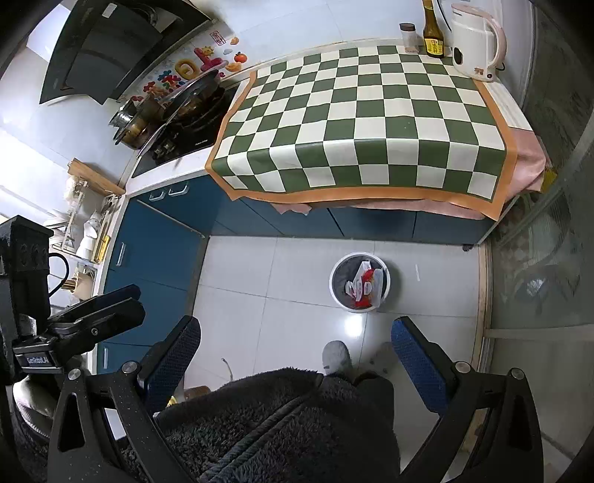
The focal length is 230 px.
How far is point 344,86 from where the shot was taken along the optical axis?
1.726ft

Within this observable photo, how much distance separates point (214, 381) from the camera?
1.279 meters

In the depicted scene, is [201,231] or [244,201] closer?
[244,201]

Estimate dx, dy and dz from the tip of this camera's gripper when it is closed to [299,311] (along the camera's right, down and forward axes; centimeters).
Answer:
(2.1, 28.2, 108.2)

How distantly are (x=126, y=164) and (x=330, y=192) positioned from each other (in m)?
1.186

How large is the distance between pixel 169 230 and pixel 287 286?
2.661 feet

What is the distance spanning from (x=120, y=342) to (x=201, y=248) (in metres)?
0.876

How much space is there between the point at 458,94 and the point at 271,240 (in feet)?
4.081

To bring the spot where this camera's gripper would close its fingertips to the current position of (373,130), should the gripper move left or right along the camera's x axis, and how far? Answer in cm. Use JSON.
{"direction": "right", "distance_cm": 17.4}

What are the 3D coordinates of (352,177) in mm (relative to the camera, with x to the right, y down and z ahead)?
(148, -194, 558)

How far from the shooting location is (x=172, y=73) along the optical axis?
0.744 meters

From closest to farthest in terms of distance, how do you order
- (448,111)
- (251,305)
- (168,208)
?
(448,111)
(168,208)
(251,305)

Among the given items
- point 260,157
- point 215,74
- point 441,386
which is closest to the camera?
point 441,386

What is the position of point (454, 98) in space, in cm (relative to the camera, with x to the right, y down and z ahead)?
(40.6, -39.2, 37.7)

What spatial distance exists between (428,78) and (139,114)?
114.5cm

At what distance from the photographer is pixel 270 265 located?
1367 millimetres

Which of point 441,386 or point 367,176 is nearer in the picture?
point 441,386

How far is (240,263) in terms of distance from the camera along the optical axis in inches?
57.55

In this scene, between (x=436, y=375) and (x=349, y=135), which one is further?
(x=349, y=135)

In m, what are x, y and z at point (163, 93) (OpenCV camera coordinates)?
(-0.723, -0.869, 0.867)

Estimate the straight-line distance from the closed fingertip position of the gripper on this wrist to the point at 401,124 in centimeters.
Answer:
49.1

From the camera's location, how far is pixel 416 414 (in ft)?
2.612

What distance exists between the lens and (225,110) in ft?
2.400

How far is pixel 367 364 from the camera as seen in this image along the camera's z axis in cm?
91.9

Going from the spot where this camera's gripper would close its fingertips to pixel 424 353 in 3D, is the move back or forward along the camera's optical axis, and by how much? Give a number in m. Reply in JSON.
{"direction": "back", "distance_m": 0.058}

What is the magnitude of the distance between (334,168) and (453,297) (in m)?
0.884

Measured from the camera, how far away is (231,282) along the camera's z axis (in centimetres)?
145.1
